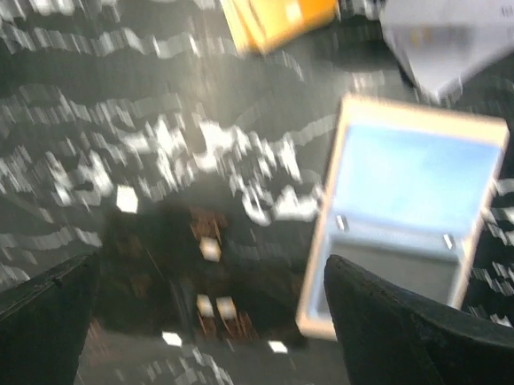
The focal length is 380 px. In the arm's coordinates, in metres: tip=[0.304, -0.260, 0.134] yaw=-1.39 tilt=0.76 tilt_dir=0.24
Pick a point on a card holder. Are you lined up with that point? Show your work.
Card holder: pixel (423, 111)
Spot straight below the gripper: (221, 221)
Error right in the picture ≈ 0.130 m
Error up in the picture ≈ 0.073 m
Picture right, in the arm's axes = (cos(yaw), sin(yaw)) = (cos(-1.39), sin(-1.39)) = (0.180, -0.984)
Picture up, in the arm's axes = (-sin(yaw), cos(yaw)) = (0.984, 0.180)
Move = error right × picture right + error up × picture up = 0.130 × (0.180, -0.984) + 0.073 × (0.984, 0.180) = (0.095, -0.115) m
New position = tip + move = (0.304, -0.260) + (0.095, -0.115) = (0.399, -0.375) m
Length of the move = √(0.095² + (-0.115)²) = 0.149 m
Lined up (within 0.02 m)? 0.149 ≥ 0.02, so no
